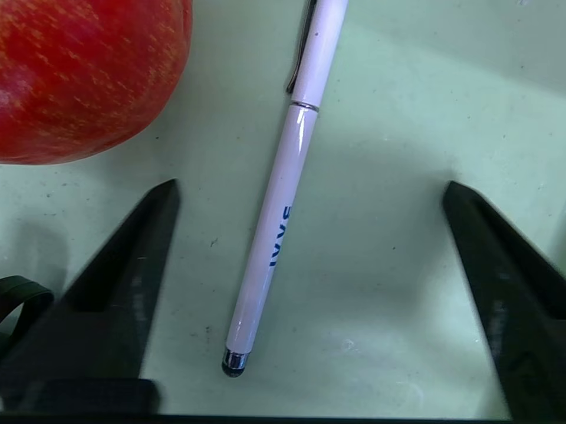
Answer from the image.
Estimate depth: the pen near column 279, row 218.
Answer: 12.7 cm
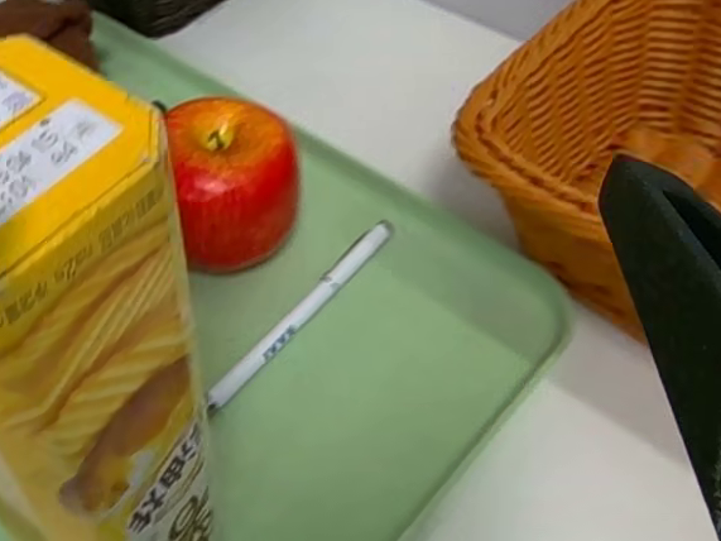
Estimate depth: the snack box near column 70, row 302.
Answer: 14.9 cm
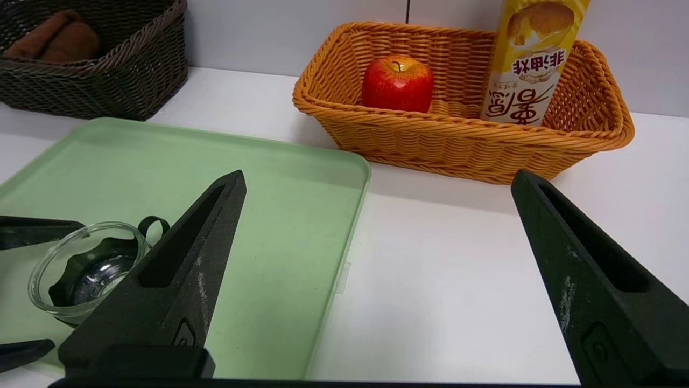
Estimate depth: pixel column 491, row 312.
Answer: 27.8 cm
